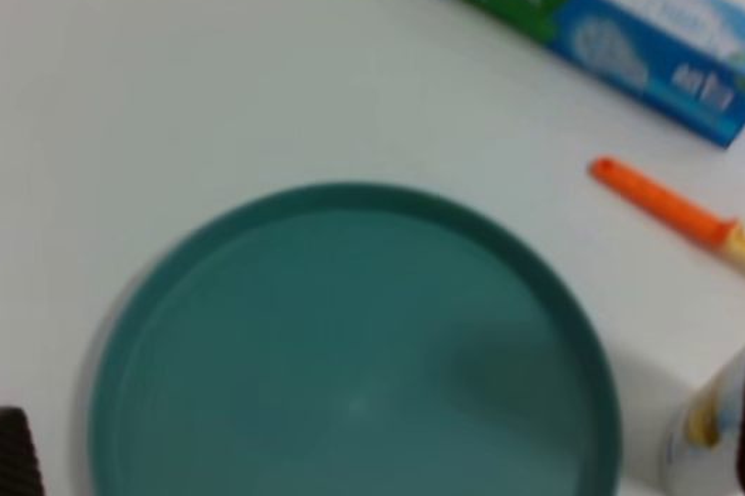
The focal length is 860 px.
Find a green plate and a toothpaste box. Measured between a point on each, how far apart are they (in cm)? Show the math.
Green plate: pixel (351, 368), depth ≈ 38.8 cm
Toothpaste box: pixel (703, 58), depth ≈ 45.1 cm
Offset in the image plane ≈ 23.7 cm
Depth offset = 45.1 - 38.8 = 6.3 cm
Distance = √(offset in the image plane² + depth offset²) = √(23.7² + 6.3²) = 24.5 cm
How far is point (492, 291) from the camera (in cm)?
41.4
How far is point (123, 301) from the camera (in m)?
0.409
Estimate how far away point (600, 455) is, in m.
0.365
